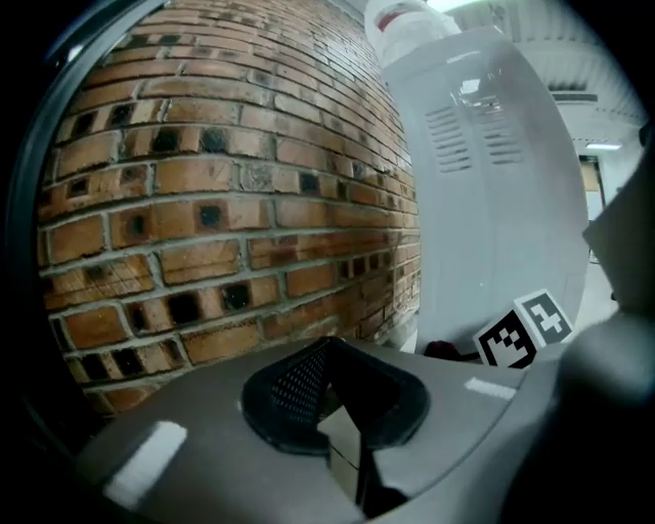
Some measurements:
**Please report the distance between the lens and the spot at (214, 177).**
0.177 m

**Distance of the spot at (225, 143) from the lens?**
0.178 m

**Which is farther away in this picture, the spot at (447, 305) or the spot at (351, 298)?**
The spot at (351, 298)

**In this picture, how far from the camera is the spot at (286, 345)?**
0.257 m

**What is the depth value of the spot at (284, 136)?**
0.237 m

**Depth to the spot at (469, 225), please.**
0.180 m

